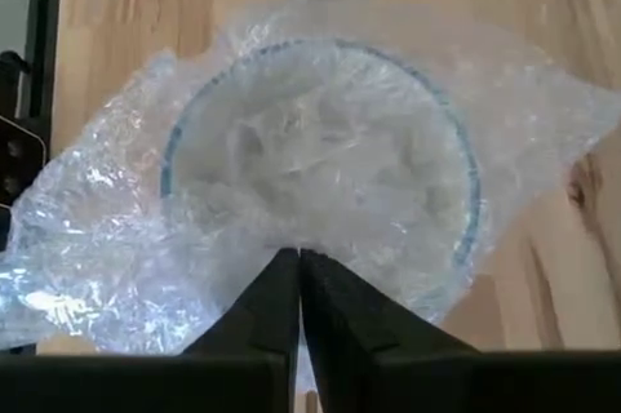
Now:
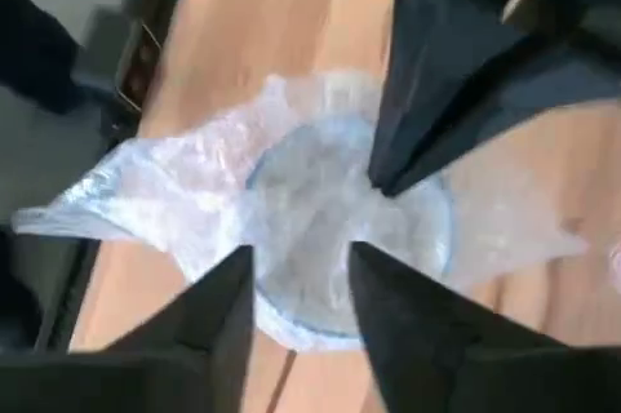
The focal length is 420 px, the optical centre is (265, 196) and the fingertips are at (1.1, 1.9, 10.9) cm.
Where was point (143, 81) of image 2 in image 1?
[22, 179]
